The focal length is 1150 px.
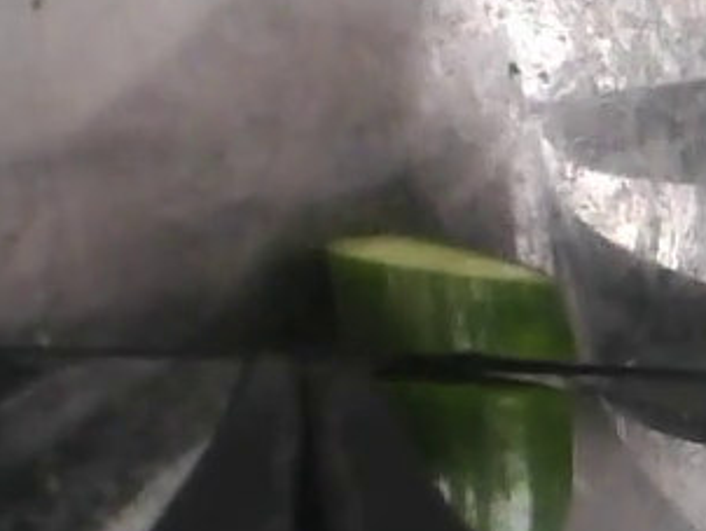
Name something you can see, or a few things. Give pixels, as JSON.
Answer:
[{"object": "knife", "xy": [667, 373]}, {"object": "green vegetable", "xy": [478, 412]}]

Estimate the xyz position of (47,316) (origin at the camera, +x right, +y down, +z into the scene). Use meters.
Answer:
(-0.030, 0.005, 0.115)

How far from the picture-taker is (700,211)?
190 millimetres

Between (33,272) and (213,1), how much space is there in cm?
3.7

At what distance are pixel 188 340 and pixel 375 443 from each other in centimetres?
3.4

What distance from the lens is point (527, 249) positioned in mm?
163

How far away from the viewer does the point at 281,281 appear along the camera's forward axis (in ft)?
0.440

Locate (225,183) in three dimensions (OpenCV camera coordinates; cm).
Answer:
(-1.4, -0.9, 12.9)

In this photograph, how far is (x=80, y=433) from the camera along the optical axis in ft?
0.386

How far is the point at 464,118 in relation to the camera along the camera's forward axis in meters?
0.154

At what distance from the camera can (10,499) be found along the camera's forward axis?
4.44 inches

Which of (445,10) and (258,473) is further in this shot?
(445,10)

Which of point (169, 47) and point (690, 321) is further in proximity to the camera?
point (690, 321)

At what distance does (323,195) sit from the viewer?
0.138 meters

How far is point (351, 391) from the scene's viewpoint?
10.9 centimetres

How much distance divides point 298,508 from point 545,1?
0.324 ft
